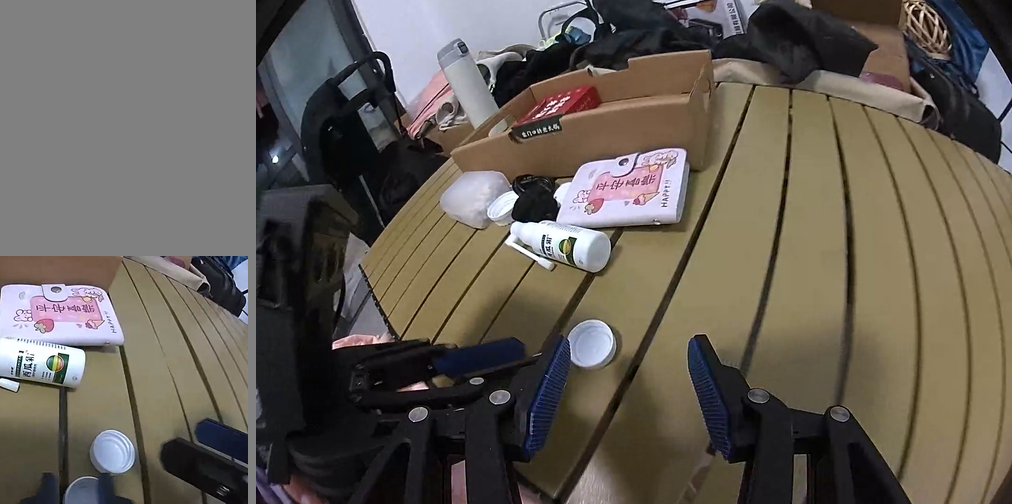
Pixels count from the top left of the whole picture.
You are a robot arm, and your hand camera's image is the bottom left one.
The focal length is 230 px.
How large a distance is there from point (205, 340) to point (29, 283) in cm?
26.6

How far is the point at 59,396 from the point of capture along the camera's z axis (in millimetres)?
161

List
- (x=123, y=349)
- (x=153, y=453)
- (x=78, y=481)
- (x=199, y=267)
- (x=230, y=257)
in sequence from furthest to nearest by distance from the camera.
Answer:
(x=230, y=257) → (x=199, y=267) → (x=123, y=349) → (x=153, y=453) → (x=78, y=481)

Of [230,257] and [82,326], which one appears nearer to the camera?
[82,326]

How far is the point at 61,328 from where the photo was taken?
0.579 ft

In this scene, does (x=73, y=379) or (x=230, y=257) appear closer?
(x=73, y=379)

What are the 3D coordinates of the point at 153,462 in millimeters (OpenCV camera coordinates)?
(24, 60, 163)

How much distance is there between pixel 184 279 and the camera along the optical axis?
0.555 meters

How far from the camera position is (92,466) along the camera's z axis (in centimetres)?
13.7

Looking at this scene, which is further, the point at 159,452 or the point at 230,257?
the point at 230,257

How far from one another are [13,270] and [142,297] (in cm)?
20.7

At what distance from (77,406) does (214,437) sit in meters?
0.102

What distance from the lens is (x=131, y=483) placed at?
0.143 m

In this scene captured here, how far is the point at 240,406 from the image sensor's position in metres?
0.283

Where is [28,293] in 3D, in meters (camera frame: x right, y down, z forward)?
(-0.081, -0.082, 0.185)

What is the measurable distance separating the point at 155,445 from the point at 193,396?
0.090m

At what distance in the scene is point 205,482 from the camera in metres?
0.093

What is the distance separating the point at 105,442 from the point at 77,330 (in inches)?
3.65

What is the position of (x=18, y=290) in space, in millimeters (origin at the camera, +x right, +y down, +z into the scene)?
(-90, -86, 183)

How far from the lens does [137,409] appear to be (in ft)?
0.614

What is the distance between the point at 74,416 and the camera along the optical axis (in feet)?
0.508

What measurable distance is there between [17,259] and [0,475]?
0.596 ft

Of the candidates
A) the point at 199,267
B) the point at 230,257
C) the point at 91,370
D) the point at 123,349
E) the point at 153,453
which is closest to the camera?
the point at 153,453
